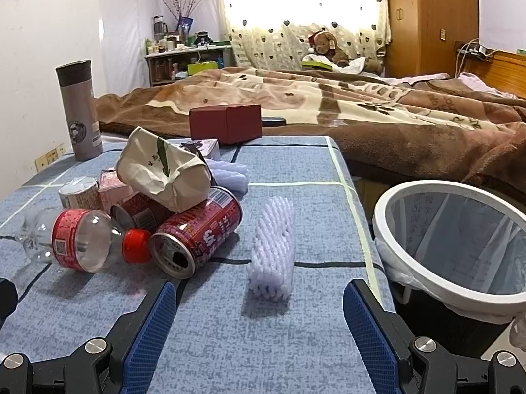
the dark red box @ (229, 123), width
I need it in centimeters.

Approximately 6.6 centimeters.

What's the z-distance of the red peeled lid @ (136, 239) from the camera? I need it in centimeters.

The camera is 24.0 centimeters from the red peeled lid @ (136, 239).

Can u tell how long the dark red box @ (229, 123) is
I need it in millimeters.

About 131 millimeters.

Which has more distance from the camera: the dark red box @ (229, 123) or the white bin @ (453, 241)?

The dark red box, it's more distant.

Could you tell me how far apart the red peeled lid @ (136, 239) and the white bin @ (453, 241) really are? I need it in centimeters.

My estimate is 42.1 centimeters.

